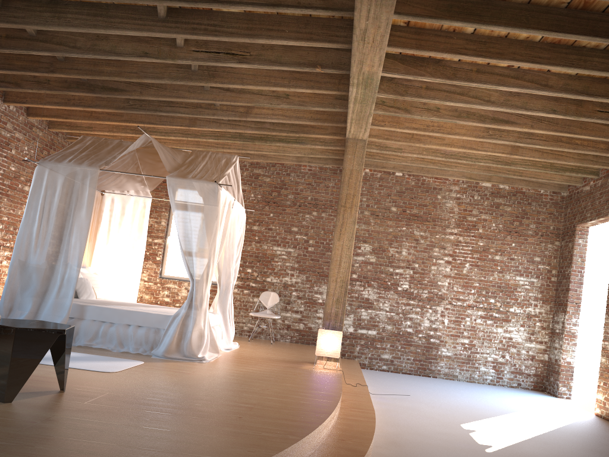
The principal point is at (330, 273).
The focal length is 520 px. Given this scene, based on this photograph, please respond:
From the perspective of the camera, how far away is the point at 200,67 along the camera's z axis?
20.6 ft

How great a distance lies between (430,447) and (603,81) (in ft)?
13.9

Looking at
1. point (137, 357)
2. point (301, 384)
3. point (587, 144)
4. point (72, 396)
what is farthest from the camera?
point (587, 144)

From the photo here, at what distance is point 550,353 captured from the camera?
9.54 meters

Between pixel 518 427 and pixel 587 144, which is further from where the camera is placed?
pixel 587 144

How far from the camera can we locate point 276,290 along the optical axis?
31.9 feet

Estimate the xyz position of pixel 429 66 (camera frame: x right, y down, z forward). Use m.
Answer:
(1.05, -2.23, 5.64)

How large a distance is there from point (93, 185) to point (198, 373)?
8.93ft

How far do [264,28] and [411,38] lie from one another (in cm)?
143

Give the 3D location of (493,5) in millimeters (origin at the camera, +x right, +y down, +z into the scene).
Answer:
(1377, -2291, 4473)

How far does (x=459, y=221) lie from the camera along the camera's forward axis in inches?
384

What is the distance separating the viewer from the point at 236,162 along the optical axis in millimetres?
7241

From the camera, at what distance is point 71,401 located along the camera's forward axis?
11.8 feet

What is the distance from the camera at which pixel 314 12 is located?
14.9 feet

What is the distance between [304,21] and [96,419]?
13.1 feet

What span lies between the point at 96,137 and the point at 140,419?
5.05 m

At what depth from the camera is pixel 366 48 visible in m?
4.58

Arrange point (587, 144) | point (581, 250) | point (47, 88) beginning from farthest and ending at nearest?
point (581, 250) → point (587, 144) → point (47, 88)

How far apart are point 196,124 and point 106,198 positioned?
1.80 m

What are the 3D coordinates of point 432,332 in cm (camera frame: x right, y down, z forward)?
(188, 108, 966)

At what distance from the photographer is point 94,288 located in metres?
7.50

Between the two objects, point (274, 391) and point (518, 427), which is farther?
point (518, 427)

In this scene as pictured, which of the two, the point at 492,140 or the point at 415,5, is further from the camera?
the point at 492,140
